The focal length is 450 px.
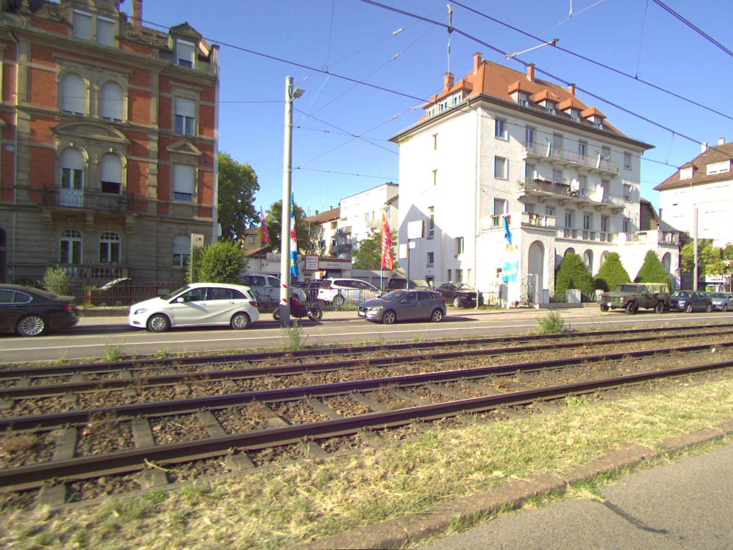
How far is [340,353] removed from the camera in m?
9.49

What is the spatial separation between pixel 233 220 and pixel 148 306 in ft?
156

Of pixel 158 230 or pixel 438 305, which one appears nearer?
pixel 438 305

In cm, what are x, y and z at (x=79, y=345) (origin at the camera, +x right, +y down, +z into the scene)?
(-679, 160, 1073)

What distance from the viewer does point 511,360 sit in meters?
7.96

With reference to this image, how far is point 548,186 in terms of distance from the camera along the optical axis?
40156 mm

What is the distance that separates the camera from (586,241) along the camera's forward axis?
4384 centimetres

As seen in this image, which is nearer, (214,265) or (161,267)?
(214,265)

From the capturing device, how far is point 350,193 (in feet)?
239

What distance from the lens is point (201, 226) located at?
26.2m

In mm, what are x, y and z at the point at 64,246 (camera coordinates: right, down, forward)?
(-15192, -1352, 22891)

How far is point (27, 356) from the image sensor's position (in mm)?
9096

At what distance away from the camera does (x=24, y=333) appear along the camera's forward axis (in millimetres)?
13479

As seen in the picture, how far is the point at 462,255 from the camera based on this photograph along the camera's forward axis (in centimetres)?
3814

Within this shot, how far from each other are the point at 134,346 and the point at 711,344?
560 inches

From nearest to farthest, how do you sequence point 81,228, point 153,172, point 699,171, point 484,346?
point 484,346 < point 81,228 < point 153,172 < point 699,171

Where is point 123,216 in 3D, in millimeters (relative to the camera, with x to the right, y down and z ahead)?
(-12323, -2835, 22996)

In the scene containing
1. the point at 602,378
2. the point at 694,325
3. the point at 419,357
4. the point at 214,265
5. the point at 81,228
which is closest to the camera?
the point at 602,378

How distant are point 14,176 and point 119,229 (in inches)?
194

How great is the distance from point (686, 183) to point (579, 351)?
66.7 metres

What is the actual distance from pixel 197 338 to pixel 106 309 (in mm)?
8441

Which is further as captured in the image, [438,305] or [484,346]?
[438,305]

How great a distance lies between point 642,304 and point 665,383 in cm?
2905
